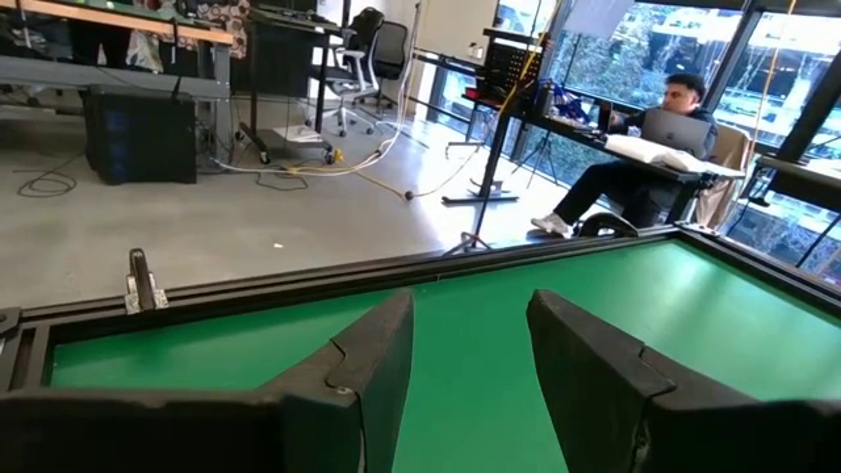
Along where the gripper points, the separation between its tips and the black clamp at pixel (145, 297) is 16.8 centimeters.
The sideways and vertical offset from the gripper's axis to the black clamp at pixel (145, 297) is 20.7 centimeters to the left and 8.3 centimeters down.
